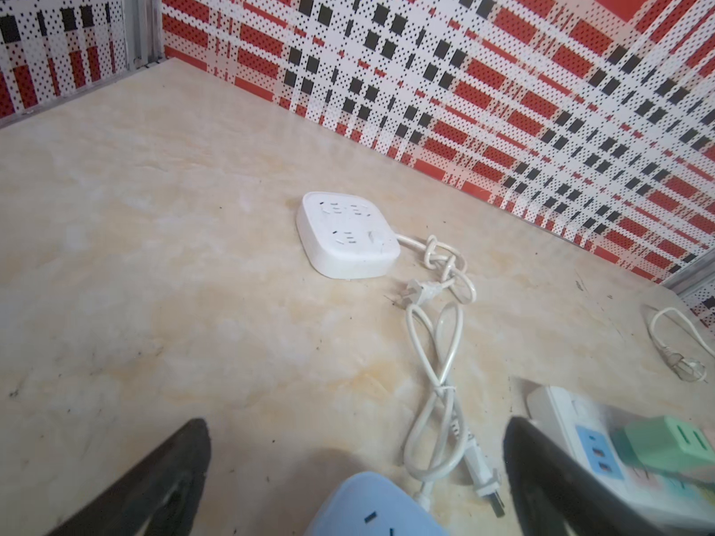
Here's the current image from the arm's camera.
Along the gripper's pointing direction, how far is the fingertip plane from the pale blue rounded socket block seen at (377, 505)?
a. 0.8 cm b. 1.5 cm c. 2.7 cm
c.

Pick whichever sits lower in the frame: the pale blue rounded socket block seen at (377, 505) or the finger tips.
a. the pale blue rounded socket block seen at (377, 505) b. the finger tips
a.

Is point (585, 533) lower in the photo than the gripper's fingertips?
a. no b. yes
b.

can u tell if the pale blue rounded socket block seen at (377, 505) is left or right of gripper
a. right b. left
a.

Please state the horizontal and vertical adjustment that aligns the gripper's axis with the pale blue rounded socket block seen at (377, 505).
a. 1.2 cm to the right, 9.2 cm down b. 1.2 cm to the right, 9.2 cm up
a.

